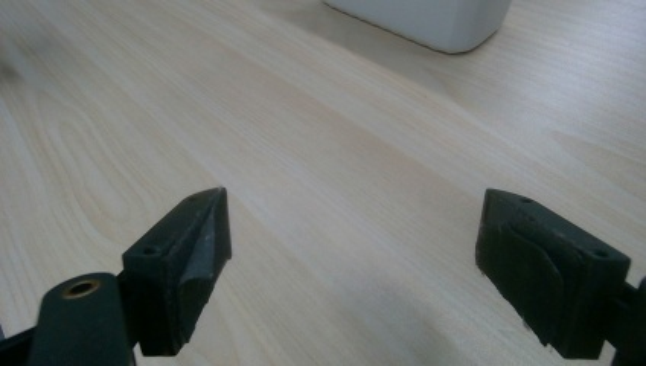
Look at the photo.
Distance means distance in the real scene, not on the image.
The vector from point column 191, row 83 to point column 468, row 269 has a length of 8.2 inches.
From point column 466, row 199 to point column 517, row 227 it is 3.4 inches.
Checking point column 26, row 319 against point column 576, row 264, the farther from the camera turns out to be point column 26, row 319.
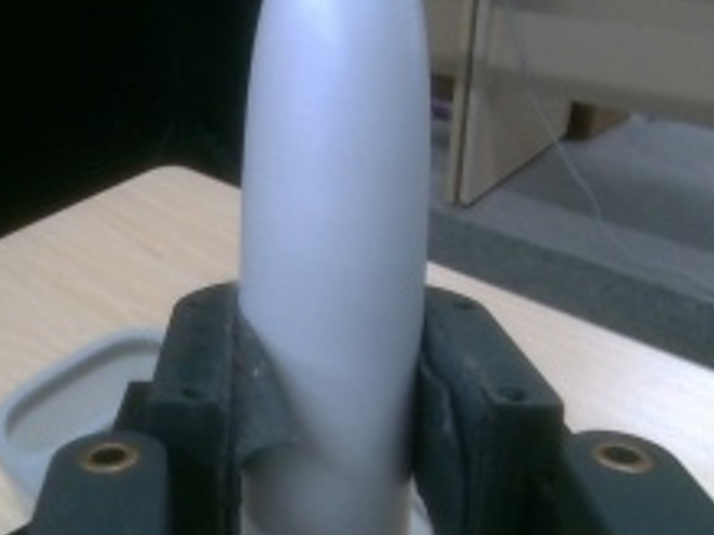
The vector from point column 624, row 210 to point column 412, row 272 has a length of 70.7 inches.
From point column 503, row 415 to point column 265, row 86 it is 1.8 inches.
Checking point column 686, row 451 against point column 503, row 415, the farther from the camera turns out to be point column 686, row 451.
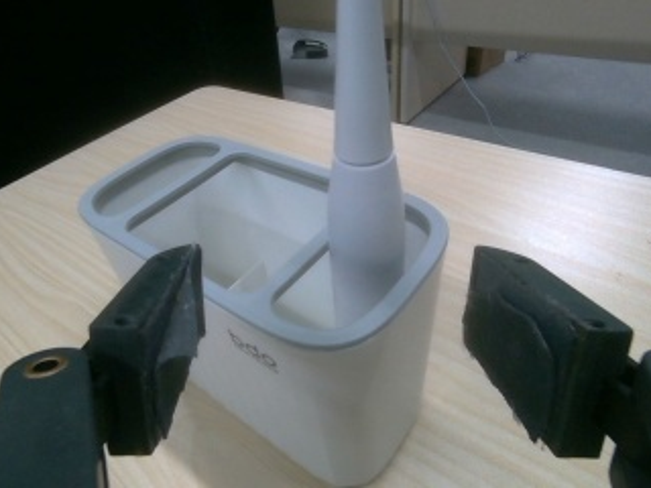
The vector from point column 251, row 279 to point column 257, row 265 has a length of 0.4 inches.
From point column 572, row 92 to point column 298, row 450 it is 78.0 inches.
Checking point column 251, row 279 against point column 308, row 216, the farther from the camera turns out to be point column 251, row 279.
